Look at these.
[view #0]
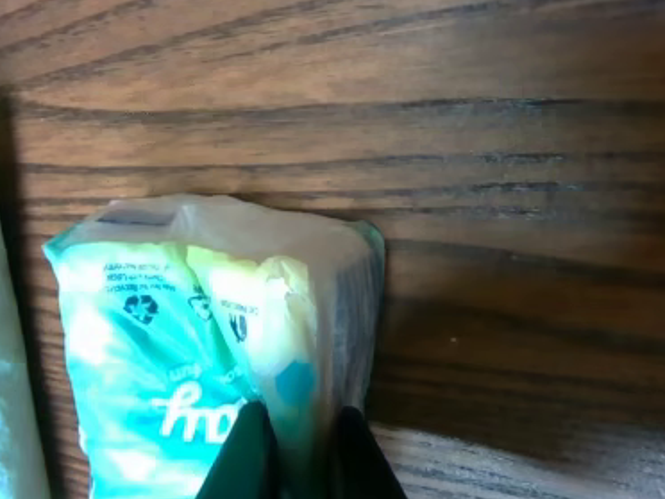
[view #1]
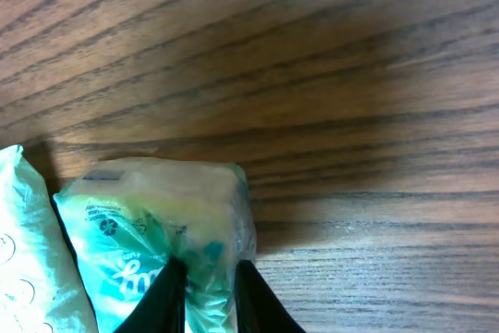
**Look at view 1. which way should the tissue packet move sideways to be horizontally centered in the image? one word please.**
right

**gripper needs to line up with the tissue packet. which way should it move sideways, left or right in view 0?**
left

